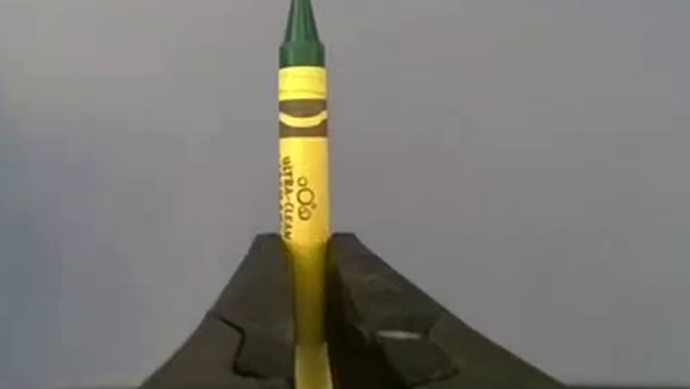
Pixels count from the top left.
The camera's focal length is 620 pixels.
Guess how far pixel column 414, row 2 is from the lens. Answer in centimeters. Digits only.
16.3

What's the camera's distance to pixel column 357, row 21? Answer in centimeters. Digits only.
16.4

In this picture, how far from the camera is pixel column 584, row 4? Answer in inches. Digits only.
6.3

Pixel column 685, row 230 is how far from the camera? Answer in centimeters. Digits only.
15.5

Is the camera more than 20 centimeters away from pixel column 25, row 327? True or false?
false

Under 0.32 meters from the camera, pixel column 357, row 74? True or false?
true

